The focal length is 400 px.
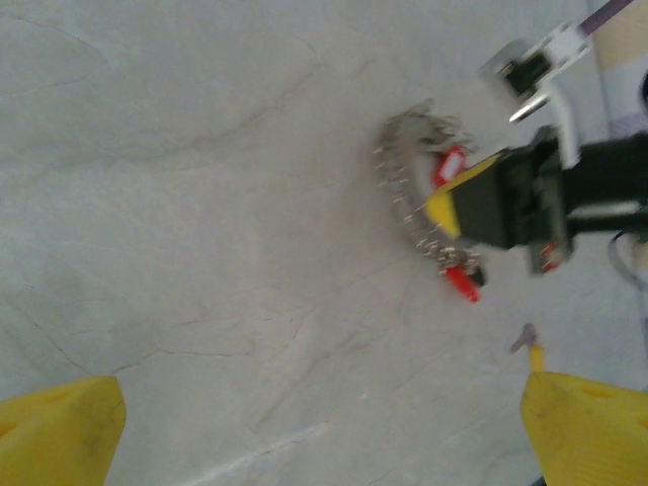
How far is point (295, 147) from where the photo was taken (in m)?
0.306

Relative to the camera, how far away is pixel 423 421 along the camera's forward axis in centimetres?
34.9

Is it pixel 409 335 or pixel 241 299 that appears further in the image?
pixel 409 335

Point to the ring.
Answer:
(405, 177)

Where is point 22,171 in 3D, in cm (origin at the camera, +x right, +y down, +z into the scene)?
(-15.7, -3.9, 20.9)

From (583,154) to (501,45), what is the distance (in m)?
0.338

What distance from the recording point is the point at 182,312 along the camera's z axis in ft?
0.809

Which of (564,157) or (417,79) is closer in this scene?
(564,157)

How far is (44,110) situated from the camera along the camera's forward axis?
8.57 inches

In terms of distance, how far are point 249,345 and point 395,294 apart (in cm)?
14.0

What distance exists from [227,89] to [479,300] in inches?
12.34

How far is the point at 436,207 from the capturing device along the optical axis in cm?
28.9

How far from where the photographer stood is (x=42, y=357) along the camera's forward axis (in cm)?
20.5

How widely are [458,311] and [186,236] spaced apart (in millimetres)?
270

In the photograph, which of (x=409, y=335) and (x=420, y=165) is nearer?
(x=409, y=335)

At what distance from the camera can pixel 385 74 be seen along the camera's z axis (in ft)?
1.218

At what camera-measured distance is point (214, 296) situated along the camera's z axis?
0.849 feet

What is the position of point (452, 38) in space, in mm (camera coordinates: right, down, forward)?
(148, -228, 437)
